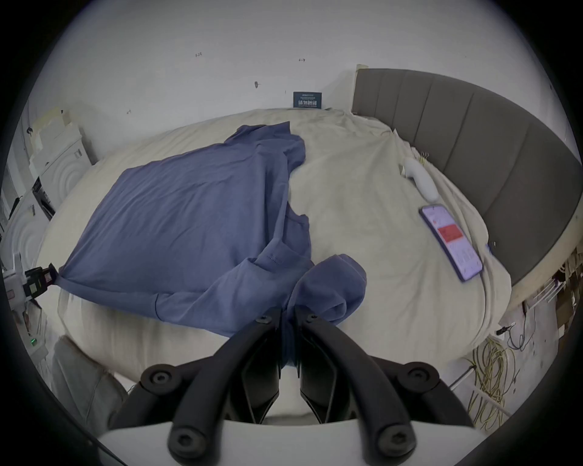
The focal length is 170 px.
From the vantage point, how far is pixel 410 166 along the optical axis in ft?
1.043

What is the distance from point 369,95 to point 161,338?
1.046m

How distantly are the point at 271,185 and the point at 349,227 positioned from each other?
151 millimetres

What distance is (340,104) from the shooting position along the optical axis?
0.889 meters

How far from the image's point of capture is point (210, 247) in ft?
0.725

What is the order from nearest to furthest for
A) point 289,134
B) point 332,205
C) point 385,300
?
point 385,300 < point 332,205 < point 289,134

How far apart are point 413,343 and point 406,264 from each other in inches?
4.31

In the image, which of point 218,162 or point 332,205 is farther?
point 218,162

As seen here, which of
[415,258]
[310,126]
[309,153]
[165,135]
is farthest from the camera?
[165,135]

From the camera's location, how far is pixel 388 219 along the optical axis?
259 millimetres

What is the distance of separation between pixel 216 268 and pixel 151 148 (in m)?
0.786

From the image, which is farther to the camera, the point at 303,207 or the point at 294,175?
the point at 294,175

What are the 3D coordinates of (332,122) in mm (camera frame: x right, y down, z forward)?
(166, -447, 590)

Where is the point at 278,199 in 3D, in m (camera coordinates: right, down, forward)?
(-0.020, -0.055, 0.274)

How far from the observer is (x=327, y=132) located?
49.8 centimetres

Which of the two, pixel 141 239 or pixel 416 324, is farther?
pixel 141 239

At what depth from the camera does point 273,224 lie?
0.799ft

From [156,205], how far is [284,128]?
15.65 inches

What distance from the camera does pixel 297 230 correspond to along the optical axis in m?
0.241

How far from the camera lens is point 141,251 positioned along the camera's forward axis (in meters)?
0.212

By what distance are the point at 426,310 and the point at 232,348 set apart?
0.232 metres

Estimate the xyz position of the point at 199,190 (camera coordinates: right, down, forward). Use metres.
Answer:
(-0.177, -0.083, 0.298)

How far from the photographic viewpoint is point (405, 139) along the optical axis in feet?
1.447
